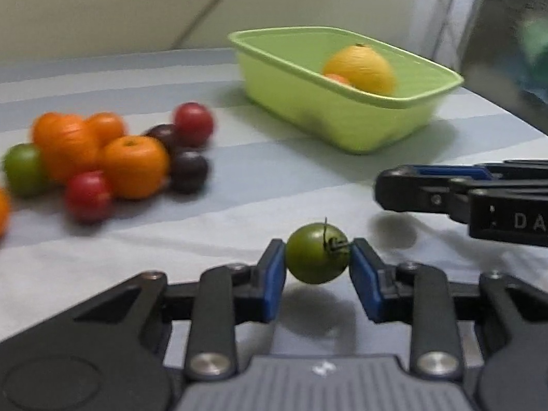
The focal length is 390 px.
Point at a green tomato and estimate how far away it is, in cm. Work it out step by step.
Location: (315, 247)
Edges: (312, 223), (321, 283)
Size in the image = √((321 - 312)² + (283 - 223)²) = 61 px
Physical size ≈ 2.3 cm
Distance from the camera = focal length · physical size / size in the image = 390 · 2.3 / 61 = 14.7 cm
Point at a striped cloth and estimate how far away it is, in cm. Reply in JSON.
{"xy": [197, 231], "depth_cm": 18.3}
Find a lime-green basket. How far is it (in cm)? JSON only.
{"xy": [281, 60], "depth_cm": 26.6}
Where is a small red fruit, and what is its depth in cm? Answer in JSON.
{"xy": [87, 199], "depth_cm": 15.9}
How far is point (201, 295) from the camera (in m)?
0.09
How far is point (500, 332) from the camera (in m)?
0.07
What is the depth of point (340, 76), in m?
0.30
